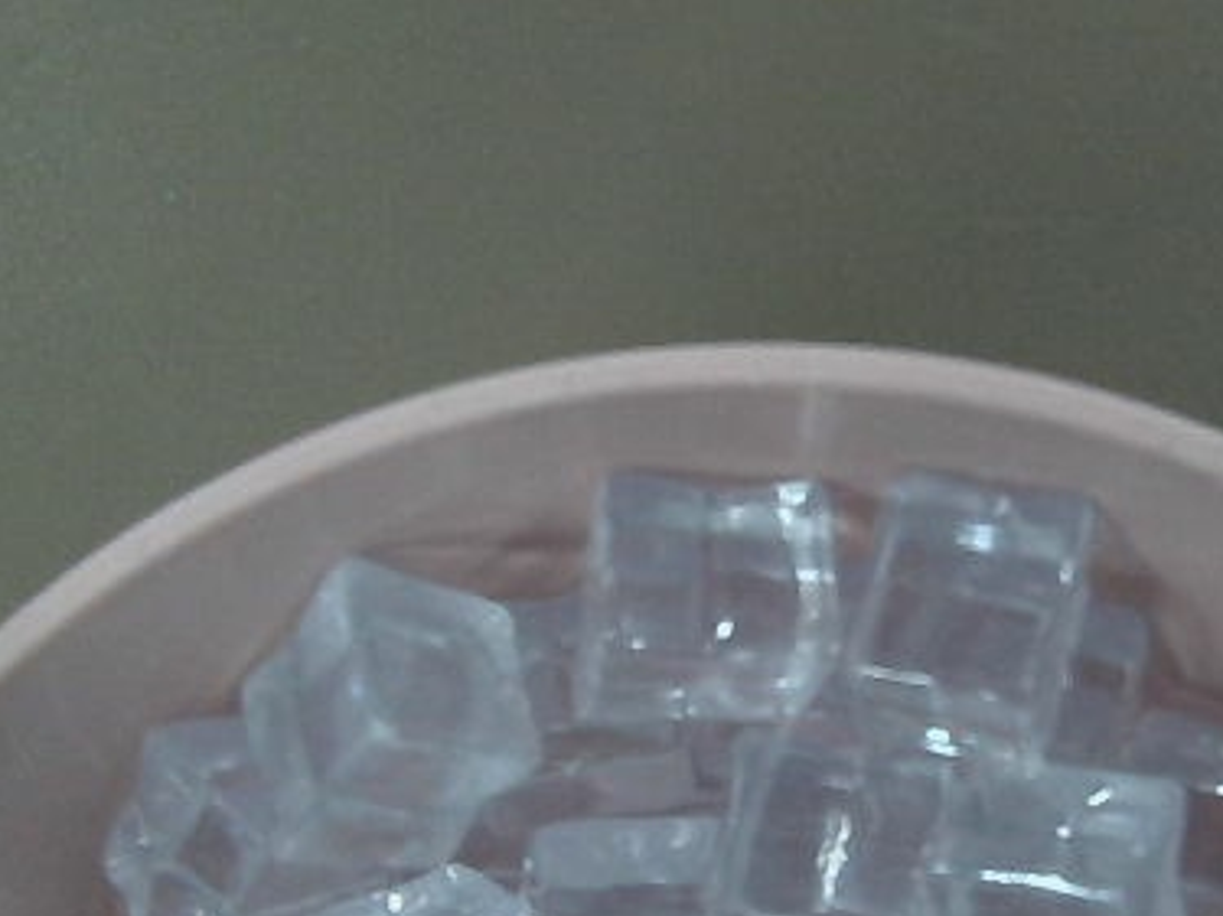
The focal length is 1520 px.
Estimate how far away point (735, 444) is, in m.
0.141
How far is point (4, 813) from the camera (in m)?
0.146
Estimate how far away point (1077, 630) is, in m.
0.151
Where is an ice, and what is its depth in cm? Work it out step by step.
Location: (709, 591)
Edge pixels: (585, 598), (836, 598)
Apparent size = 836 - 585 = 251 px
Physical size ~ 2.5 cm
Distance = focal length * physical size / apparent size = 1520 * 2.5 / 251 = 15.1 cm
